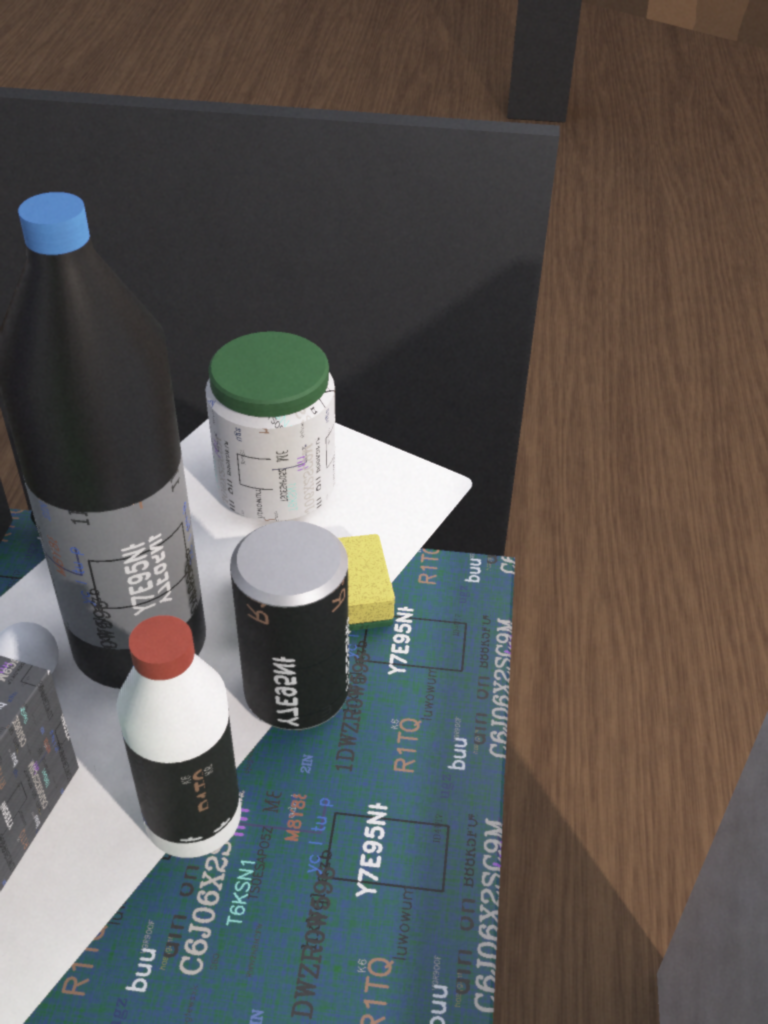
The bottle at (178,741) from the surface at (71,689), distance? (in inches) Reply in plain English.
The surface at (71,689) lies at a distance from the bottle at (178,741) of about 7.2 inches.
Which one is deeper in the image, the can at (292,623) or the jar at (272,425)? Reply in plain English.
Comparing the jar at (272,425) with the can at (292,623), the object at greater depth is the jar.
farther from camera: the surface at (370,233) or the bottle at (178,741)? Reply in plain English.
Measured from the camera, the farther of the surface at (370,233) and the bottle at (178,741) is the surface at (370,233).
Compute the norm of the vector from the surface at (23,1009) to the can at (292,623). (in inches) Reply in plain English.
The segment joining the surface at (23,1009) and the can at (292,623) has a length of 9.3 inches.
Which would the camera see as farther away: the surface at (330,663) or the surface at (23,1009)? Reply in plain English.
Of the surface at (330,663) and the surface at (23,1009), the camera is farther from the surface at (330,663).
